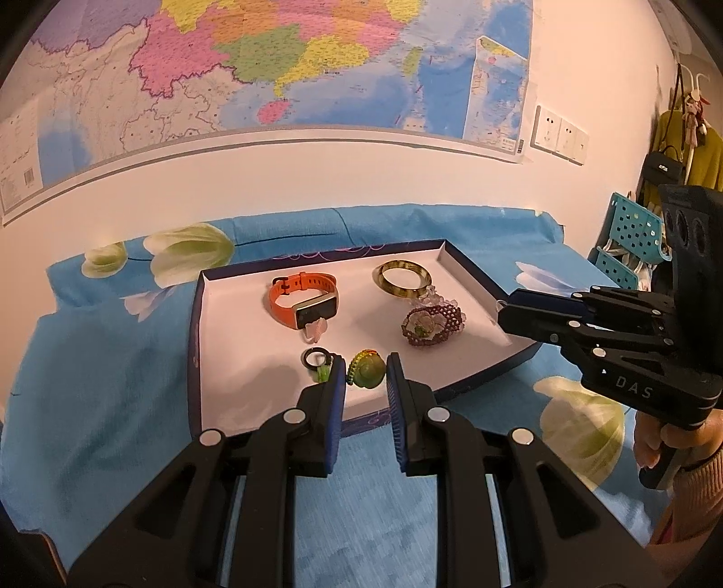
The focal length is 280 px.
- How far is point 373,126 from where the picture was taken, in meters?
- 0.312 m from the camera.
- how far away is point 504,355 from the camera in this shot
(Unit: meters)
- It's 0.237 m away.
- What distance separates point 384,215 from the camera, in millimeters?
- Roughly 377 mm from the viewpoint.
